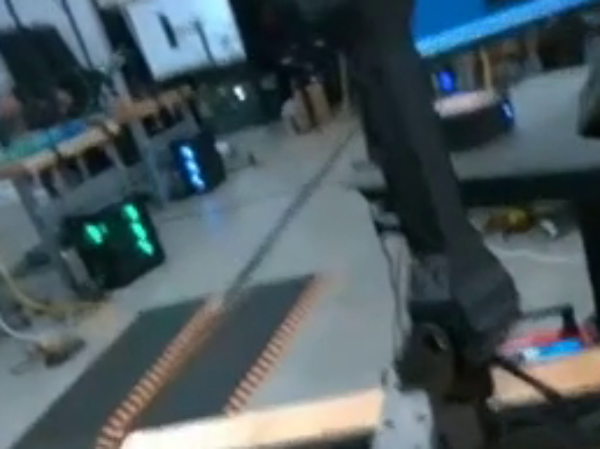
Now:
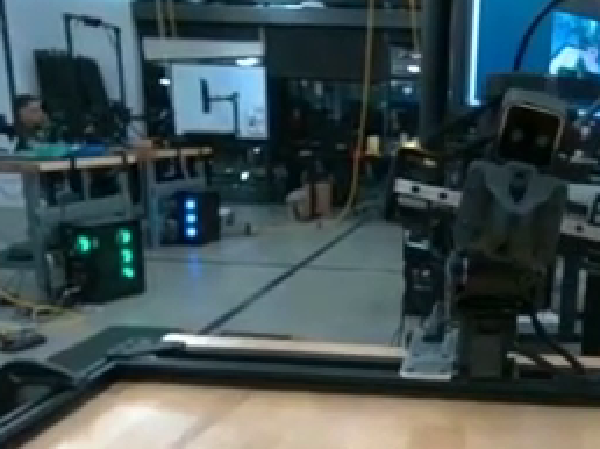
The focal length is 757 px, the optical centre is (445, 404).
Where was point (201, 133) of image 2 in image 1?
[177, 71]
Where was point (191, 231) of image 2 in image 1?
[196, 179]
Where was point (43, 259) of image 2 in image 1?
[59, 258]
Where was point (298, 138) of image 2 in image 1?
[277, 43]
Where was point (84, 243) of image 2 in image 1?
[93, 231]
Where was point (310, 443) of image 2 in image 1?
out of view
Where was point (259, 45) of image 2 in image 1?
out of view
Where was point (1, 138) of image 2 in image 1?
out of view
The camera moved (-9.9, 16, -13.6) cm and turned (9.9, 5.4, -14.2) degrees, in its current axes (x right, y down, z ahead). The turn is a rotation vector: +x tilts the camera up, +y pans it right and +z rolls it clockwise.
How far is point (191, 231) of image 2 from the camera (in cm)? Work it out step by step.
In image 1: (196, 179)
Lens distortion: small
With the camera's turn undone = (196, 179) rotated by (-9.9, -5.4, 14.2) degrees = (175, 248)
Disparity in y = 248 − 231 = 17 px
Pixels from centre = 248 − 404 = -156 px
Depth = (focal length × move down − pixels from centre × move ahead) / disparity = (757 × 16 − (-156) × (-13.6)) / 17 = (12112 − 2121.6) / 17 = 9990.4 / 17 = 587.7 cm
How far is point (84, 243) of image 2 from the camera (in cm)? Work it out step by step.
In image 1: (93, 231)
Lens distortion: small
With the camera's turn undone = (93, 231) rotated by (-9.9, -5.4, 14.2) degrees = (56, 269)
Disparity in x = 56 − 84 = -28 px
Pixels from centre = 56 − 445 = -389 px
Depth = (focal length × move right − pixels from centre × move ahead) / disparity = (757 × (-9.9) − (-389) × (-13.6)) / (-28) = (-7494.3 − 5290.4) / (-28) = -12784.7 / (-28) = 456.6 cm
